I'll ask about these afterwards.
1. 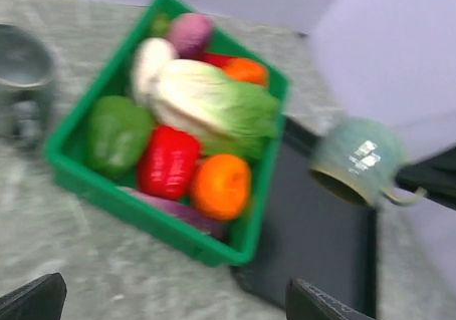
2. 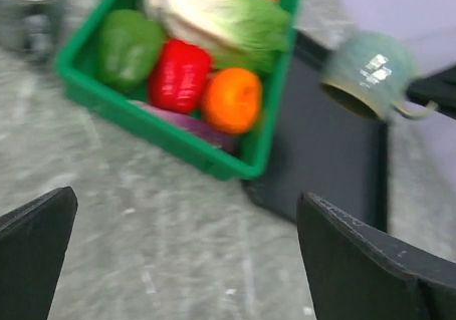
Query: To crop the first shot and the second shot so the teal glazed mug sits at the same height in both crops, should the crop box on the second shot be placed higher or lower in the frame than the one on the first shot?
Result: Higher
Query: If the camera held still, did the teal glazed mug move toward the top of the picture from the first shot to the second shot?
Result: Yes
